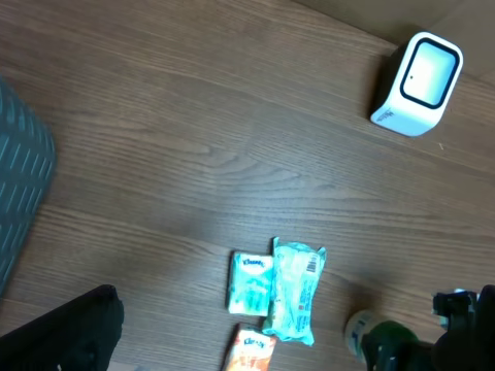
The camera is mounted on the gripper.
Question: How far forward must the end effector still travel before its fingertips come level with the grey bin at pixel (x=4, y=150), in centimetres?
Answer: about 17.8 cm

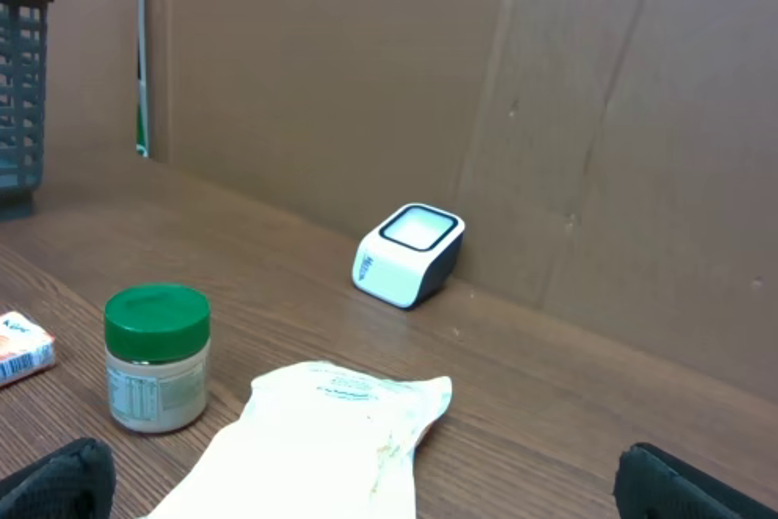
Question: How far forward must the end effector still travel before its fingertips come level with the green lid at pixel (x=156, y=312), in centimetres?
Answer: about 21.7 cm

